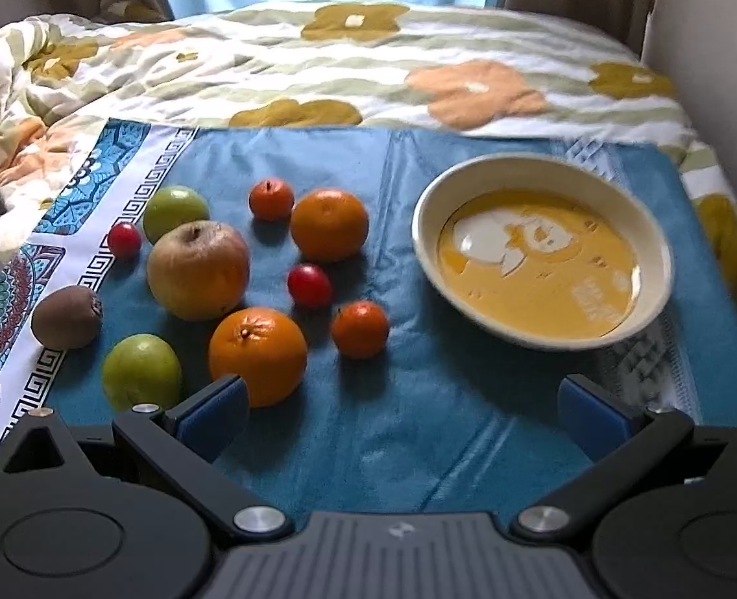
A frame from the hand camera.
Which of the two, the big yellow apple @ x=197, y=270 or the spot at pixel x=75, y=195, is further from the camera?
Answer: The spot at pixel x=75, y=195
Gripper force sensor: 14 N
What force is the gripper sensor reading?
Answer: 14 N.
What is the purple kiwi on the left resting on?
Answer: The kiwi is brown; it's on the cloth.
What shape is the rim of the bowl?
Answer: Round.
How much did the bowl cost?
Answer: I can't tell the bowl's price from a photo.
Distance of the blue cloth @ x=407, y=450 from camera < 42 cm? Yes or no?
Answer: Yes
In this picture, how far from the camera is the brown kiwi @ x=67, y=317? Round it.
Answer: 31 cm
